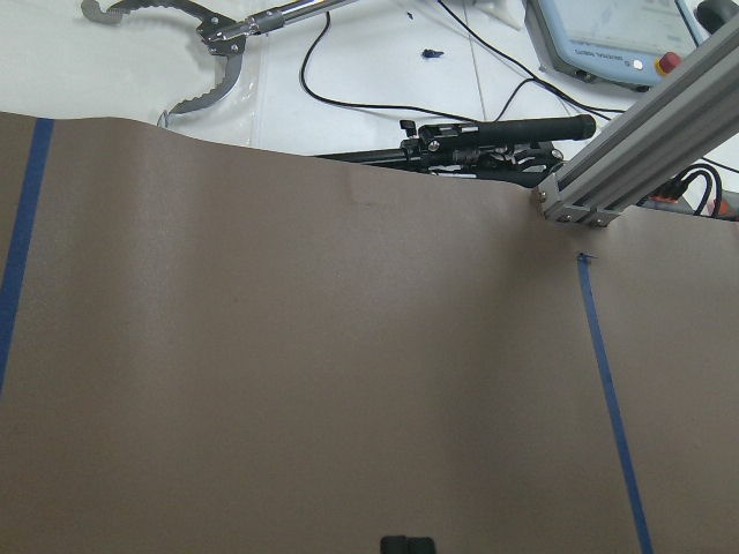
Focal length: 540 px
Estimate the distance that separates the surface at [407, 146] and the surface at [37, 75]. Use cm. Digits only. 33.1
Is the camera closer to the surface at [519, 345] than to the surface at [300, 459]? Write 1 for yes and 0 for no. 0
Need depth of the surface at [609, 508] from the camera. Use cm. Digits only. 36.6
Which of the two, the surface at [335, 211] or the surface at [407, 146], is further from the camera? surface at [407, 146]
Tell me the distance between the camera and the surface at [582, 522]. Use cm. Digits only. 35.5
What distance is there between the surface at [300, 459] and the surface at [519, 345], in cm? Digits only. 18.0
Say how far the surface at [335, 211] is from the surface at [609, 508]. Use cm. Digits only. 27.9
